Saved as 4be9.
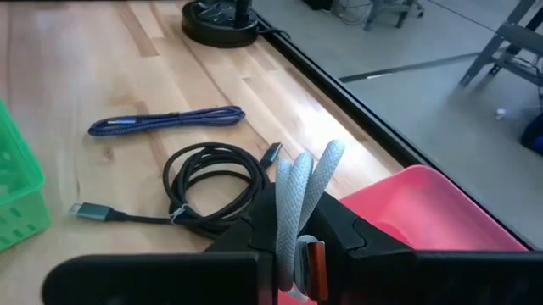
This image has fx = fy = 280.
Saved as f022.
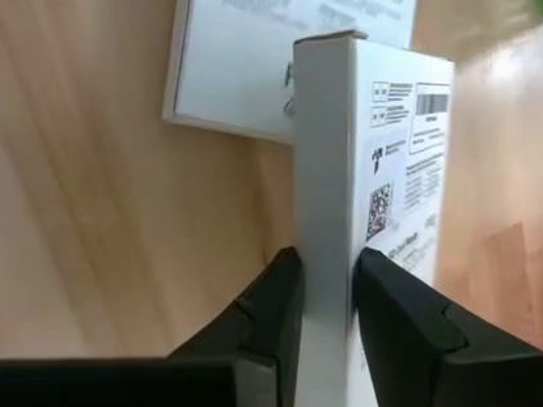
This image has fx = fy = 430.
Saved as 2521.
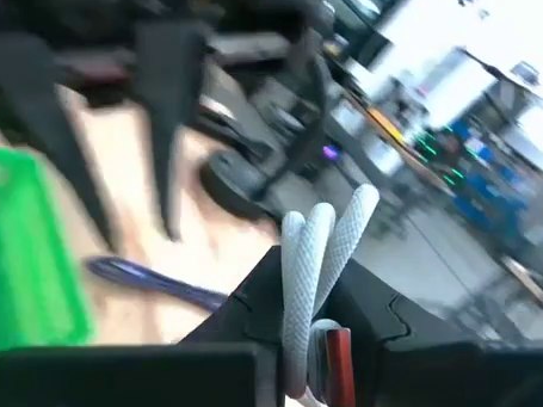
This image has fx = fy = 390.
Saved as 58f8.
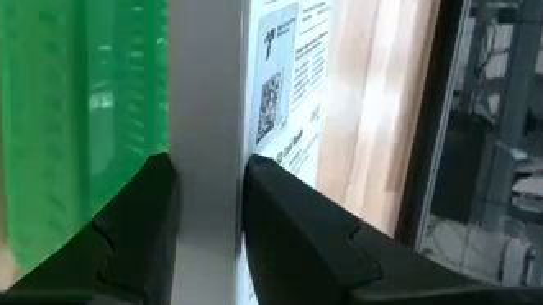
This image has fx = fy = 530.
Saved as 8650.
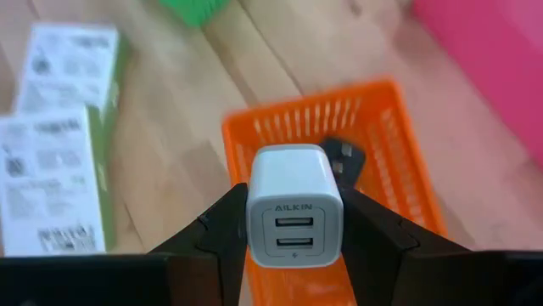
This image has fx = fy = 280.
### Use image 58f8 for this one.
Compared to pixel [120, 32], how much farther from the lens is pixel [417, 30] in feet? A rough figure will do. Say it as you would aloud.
one foot

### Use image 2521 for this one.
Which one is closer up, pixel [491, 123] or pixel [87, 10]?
pixel [87, 10]

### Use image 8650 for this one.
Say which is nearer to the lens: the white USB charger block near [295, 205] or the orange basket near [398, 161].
the white USB charger block

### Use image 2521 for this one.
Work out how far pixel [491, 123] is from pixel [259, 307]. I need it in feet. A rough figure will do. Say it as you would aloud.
fifteen feet

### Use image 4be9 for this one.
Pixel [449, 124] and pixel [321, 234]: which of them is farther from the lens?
pixel [449, 124]

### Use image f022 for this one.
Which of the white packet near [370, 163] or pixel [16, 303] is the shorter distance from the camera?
the white packet near [370, 163]

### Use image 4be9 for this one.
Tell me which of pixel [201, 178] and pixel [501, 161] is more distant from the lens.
pixel [501, 161]

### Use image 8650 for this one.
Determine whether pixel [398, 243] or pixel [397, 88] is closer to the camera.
pixel [398, 243]

